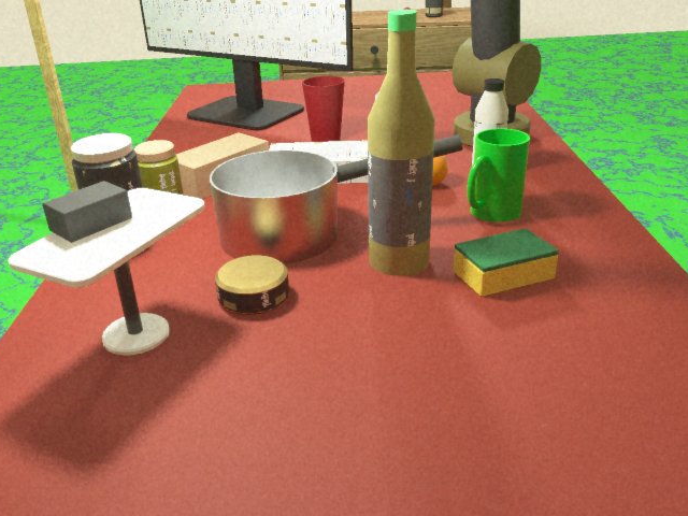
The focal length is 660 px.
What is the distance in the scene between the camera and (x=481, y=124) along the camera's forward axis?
1.05m

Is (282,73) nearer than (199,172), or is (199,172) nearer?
(199,172)

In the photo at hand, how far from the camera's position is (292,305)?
0.76 m

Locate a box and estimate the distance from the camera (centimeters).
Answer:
(87, 211), 63.0 centimeters

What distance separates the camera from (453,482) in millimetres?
533

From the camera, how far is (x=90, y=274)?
1.876 feet

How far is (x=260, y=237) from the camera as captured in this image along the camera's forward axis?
2.723 ft

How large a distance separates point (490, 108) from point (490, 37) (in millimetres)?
162

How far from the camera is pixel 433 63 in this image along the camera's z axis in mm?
2237

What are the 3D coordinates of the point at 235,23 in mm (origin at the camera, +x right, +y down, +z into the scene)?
(-221, -480, 1343)

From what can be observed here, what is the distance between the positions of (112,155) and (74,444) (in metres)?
0.38

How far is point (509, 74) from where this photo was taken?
1.12 metres

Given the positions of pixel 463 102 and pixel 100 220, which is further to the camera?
pixel 463 102

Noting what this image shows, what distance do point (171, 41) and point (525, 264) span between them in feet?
3.39

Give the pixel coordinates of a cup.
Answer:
(324, 106)

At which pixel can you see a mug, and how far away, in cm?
(498, 174), 90.3 cm

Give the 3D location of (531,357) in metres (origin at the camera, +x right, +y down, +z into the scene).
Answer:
(0.186, 0.099, 0.671)

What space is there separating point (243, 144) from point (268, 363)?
528 mm

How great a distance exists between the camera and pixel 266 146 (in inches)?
43.70

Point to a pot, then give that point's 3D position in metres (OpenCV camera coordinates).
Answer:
[288,216], at (-0.069, -0.051, 0.818)
